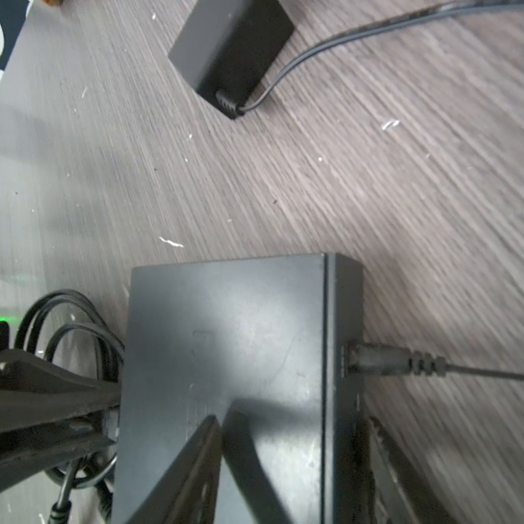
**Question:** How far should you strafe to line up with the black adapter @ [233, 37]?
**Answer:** My estimate is 0.023 m left.

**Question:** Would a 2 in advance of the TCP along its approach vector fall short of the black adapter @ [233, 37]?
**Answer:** yes

